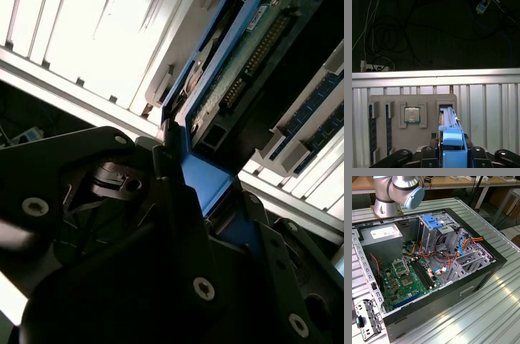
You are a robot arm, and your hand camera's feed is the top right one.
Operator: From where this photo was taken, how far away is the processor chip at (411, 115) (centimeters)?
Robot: 31.6
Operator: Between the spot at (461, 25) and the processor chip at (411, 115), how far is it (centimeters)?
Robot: 106.5
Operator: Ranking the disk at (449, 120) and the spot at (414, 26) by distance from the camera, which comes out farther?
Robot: spot at (414, 26)
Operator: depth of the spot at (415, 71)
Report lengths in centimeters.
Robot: 33.7
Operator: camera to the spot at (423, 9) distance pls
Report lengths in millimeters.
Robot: 1174
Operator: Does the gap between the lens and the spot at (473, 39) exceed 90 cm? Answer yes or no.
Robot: yes
